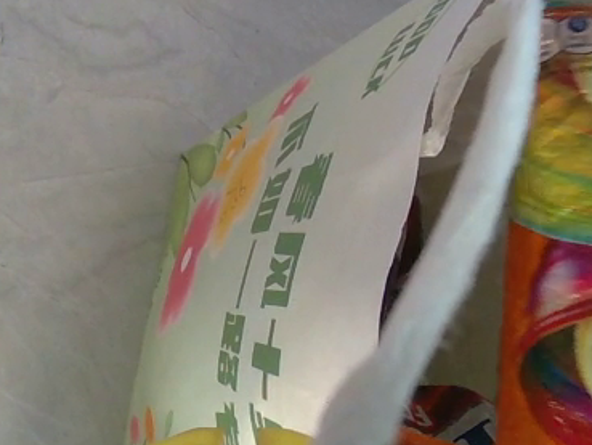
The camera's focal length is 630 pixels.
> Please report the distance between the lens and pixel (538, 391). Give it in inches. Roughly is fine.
5 in.
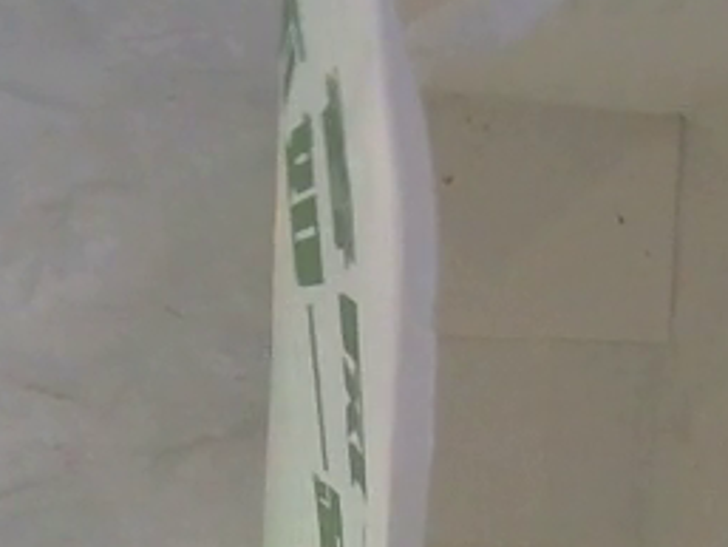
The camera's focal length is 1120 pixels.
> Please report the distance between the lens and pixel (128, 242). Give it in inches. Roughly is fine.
13 in.
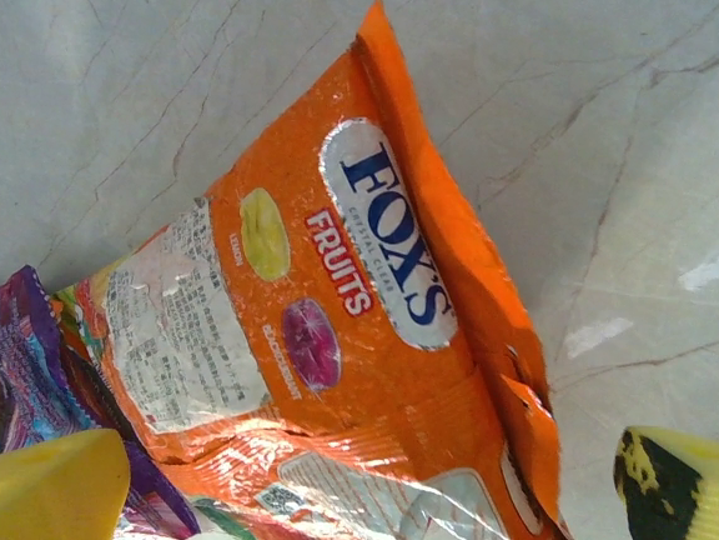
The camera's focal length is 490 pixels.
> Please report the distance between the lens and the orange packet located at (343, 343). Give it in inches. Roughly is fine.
4 in.
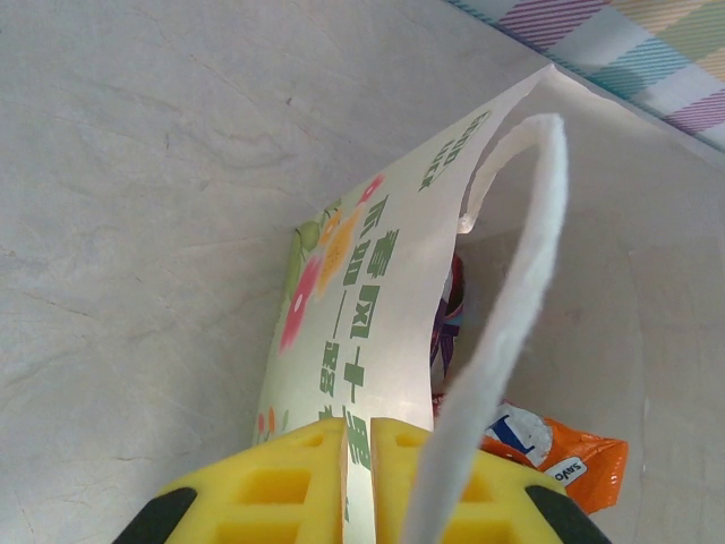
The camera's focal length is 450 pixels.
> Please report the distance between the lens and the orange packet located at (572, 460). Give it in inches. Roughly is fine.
7 in.
